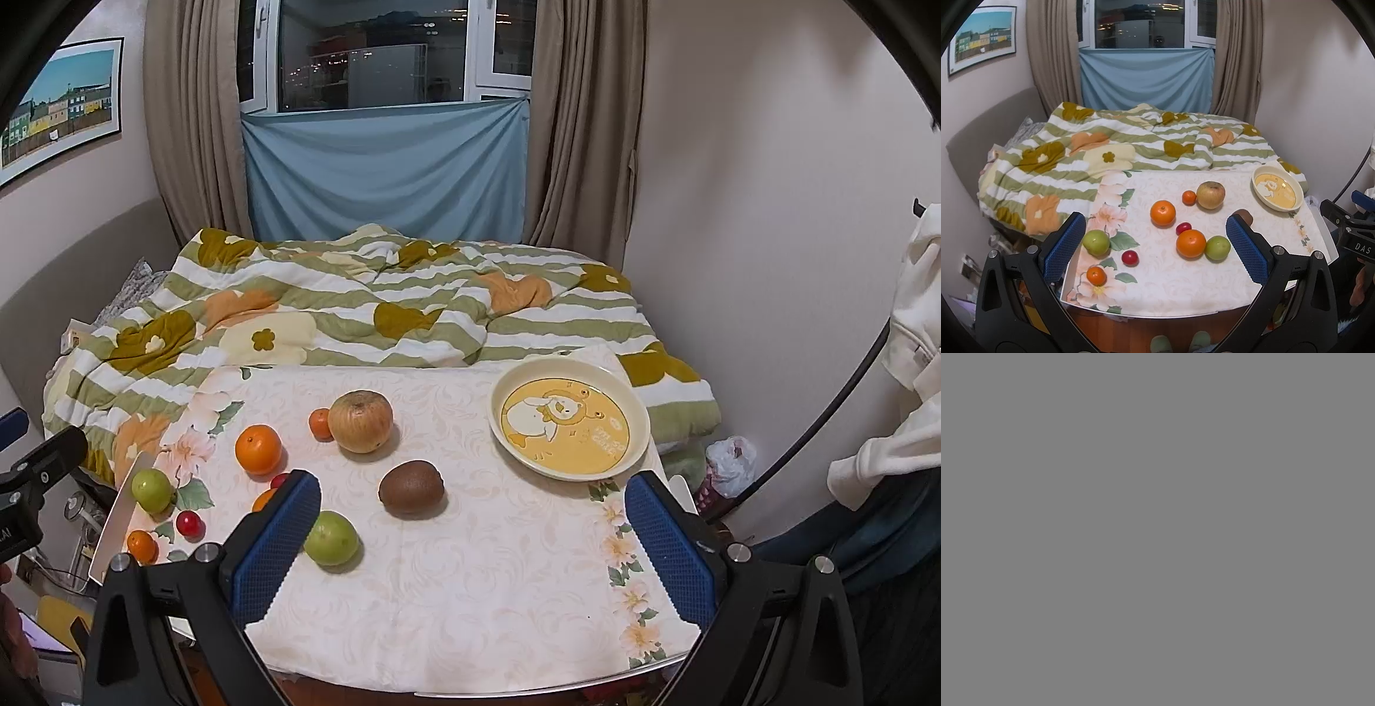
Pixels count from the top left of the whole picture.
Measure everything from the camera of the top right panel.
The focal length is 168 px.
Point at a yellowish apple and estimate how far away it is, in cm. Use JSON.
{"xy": [1210, 195], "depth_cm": 37.0}
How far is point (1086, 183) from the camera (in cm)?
74.5
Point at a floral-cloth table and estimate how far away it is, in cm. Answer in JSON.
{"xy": [1185, 285], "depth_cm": 25.5}
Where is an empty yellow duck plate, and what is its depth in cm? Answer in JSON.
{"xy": [1277, 192], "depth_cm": 43.0}
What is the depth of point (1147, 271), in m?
0.282
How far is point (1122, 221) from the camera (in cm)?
37.7
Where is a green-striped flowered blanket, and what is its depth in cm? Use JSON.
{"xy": [1117, 152], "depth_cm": 86.7}
